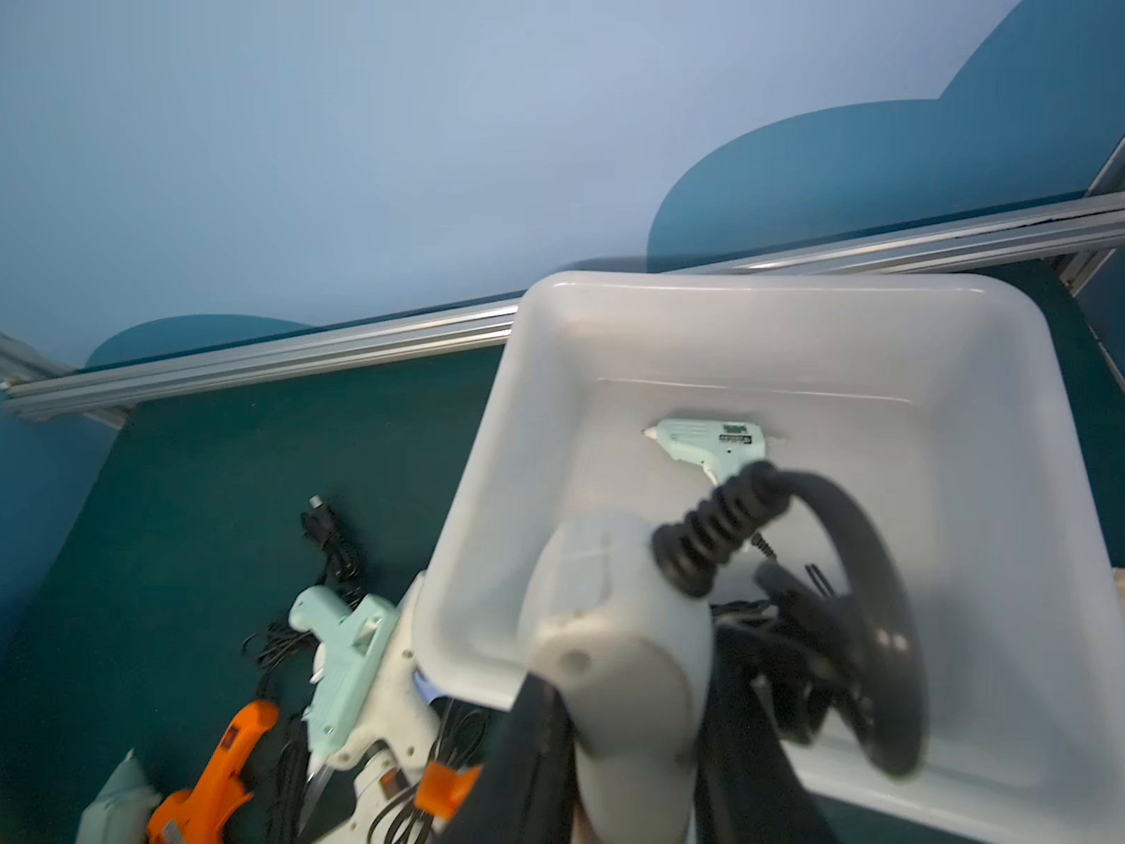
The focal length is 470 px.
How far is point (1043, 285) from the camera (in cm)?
45.8
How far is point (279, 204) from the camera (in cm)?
41.5
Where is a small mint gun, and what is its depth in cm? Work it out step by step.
Location: (708, 442)
Endpoints: (662, 448), (766, 455)
Span in pixels = sqrt((766 - 662)**2 + (455 - 448)**2) = 104 px
Real span ~ 9.1 cm
Depth = focal length * real span / span in pixels = 470 * 9.1 / 104 = 41.1 cm
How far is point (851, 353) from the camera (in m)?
0.388
